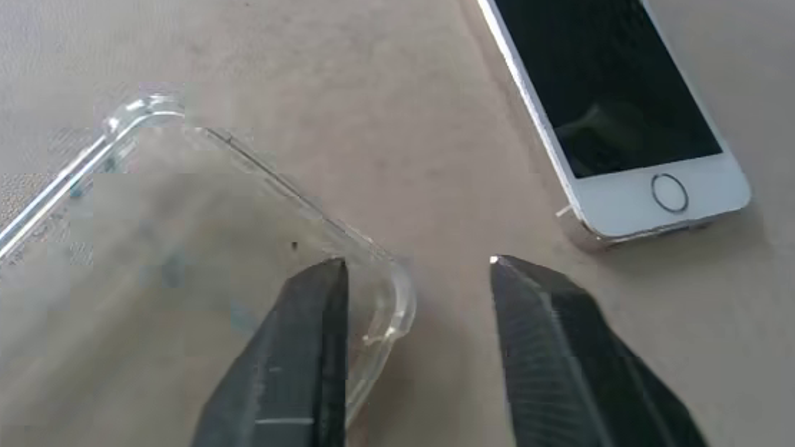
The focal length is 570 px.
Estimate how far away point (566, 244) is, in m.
0.131
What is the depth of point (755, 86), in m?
0.170
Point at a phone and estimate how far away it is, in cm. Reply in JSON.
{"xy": [643, 164], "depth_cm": 13.9}
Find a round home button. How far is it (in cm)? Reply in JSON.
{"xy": [669, 192], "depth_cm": 13.9}
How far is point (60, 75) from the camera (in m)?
0.118
